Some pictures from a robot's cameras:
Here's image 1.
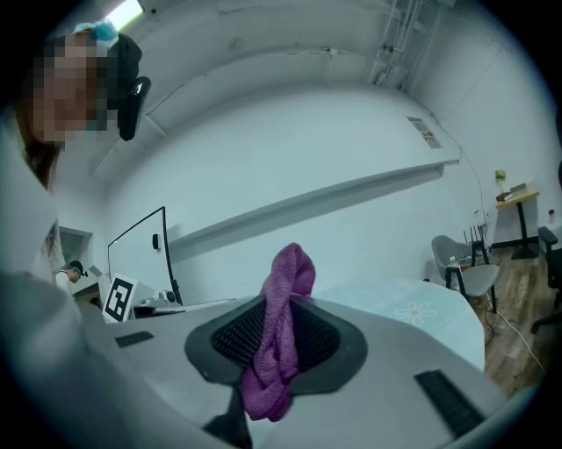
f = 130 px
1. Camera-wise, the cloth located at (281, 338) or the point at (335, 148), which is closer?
The closer one is the cloth located at (281, 338).
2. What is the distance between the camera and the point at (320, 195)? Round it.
It's roughly 101cm from the lens.
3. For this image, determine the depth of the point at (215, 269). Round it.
That's 99cm.
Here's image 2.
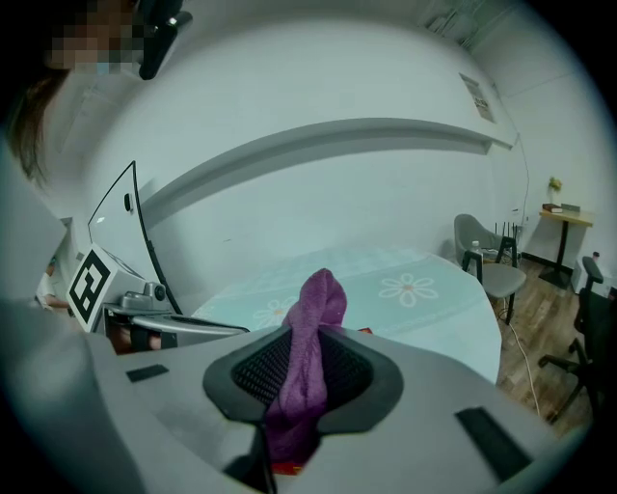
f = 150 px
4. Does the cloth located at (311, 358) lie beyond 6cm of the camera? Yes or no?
yes
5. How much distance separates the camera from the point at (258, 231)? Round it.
The camera is 90cm from the point at (258, 231).
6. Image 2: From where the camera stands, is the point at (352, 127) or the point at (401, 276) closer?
Pretty sure it's the point at (401, 276).
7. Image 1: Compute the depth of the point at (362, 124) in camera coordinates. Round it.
Close to 100cm.
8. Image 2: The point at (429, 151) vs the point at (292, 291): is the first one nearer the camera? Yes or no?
no
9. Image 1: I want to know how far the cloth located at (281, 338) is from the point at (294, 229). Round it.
Somewhere around 93cm.
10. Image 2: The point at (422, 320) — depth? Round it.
It's roughly 23cm from the lens.
